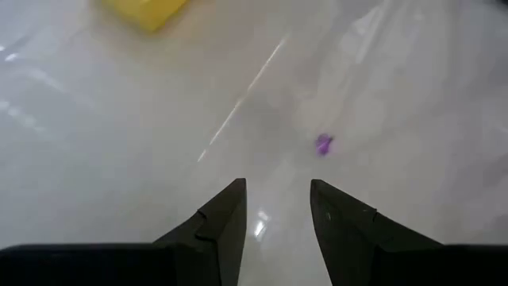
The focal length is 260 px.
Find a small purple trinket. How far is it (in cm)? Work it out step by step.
Position in the image: (325, 139)
Edges: (319, 154), (326, 133)
Size in the image = sqrt((326 - 319)^2 + (154 - 133)^2) = 22 px
Actual size: about 2.5 cm
Distance = focal length * actual size / size in the image = 260 * 2.5 / 22 = 29.5 cm
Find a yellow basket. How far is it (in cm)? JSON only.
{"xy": [147, 12], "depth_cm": 25.1}
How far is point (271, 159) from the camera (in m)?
0.269
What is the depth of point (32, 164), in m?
0.223
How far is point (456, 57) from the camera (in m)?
0.378
